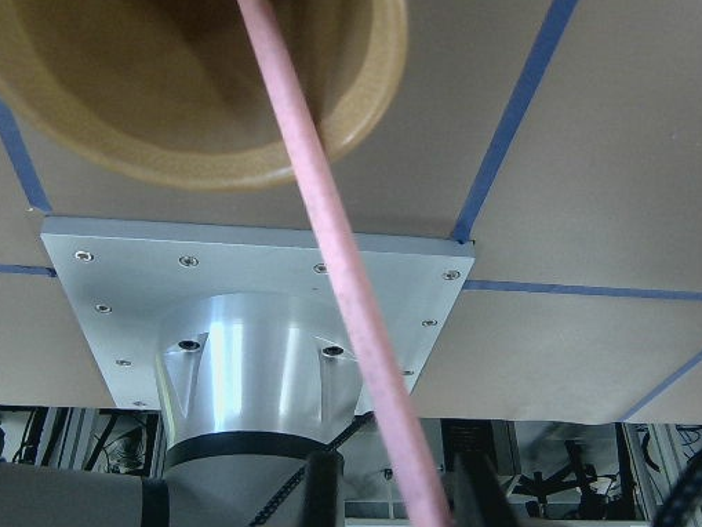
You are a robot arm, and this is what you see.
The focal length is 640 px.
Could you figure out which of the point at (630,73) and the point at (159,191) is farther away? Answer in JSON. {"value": "point at (159,191)"}
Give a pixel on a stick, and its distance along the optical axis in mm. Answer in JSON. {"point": [330, 250], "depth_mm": 137}
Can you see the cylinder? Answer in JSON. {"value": true}
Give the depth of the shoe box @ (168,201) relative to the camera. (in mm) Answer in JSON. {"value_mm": null}
